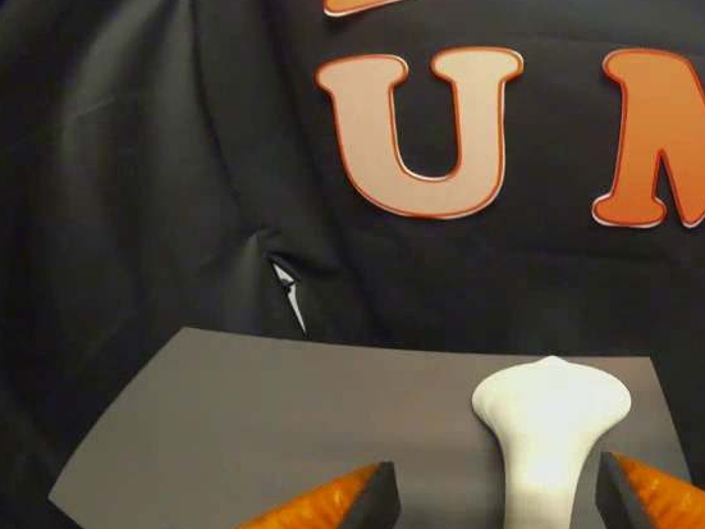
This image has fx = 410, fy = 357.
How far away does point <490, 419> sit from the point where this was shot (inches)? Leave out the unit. 9.4
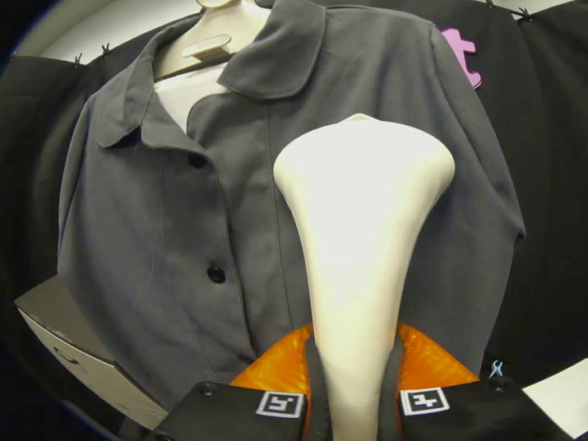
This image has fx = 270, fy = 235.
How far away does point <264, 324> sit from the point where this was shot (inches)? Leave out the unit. 7.6
